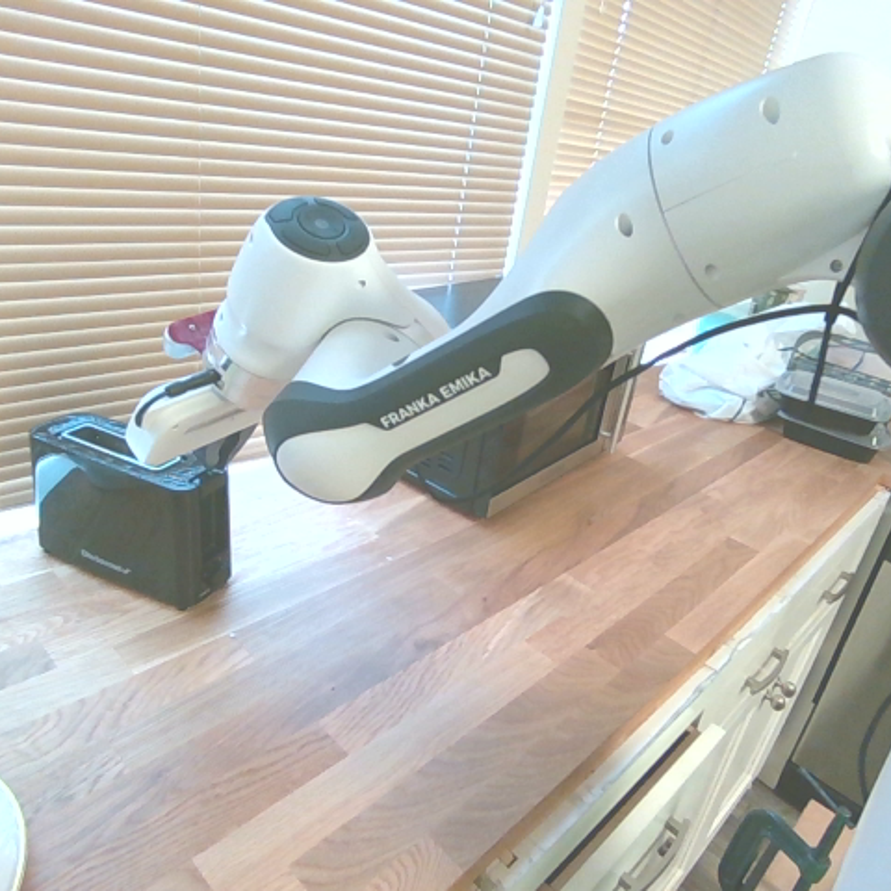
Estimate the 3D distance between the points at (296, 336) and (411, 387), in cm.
14.3
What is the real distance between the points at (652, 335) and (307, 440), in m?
0.22
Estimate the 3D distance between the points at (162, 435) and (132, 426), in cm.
3.6
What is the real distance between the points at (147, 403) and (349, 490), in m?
0.19
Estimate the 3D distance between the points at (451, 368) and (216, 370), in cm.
25.6
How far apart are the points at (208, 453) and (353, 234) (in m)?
0.30
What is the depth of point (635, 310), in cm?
40.0
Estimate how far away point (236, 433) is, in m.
0.71
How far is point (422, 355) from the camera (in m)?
0.43
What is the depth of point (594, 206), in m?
0.39
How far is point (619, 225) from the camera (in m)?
0.38
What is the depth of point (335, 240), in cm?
49.9
